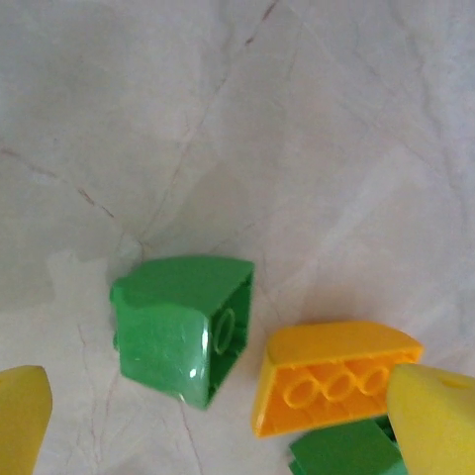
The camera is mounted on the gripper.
[request] If this photo were mirrored by mistake, on which side of the green lego at pixel (182,307) would the yellow lego at pixel (325,371) appear, right or left?
[reply] left
[request] If the yellow lego at pixel (325,371) tows the green lego at pixel (182,307) behind it, which way is the pair heading in the image, left or right?
[reply] right
